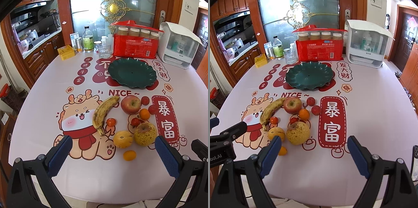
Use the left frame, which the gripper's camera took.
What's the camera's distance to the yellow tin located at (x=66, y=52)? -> 0.561 m
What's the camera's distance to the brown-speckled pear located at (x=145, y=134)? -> 0.227 m
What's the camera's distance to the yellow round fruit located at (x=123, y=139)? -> 0.232 m
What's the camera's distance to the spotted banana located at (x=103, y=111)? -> 0.303 m
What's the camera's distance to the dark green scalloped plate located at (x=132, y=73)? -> 0.439 m
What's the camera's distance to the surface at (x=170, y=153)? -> 0.064 m
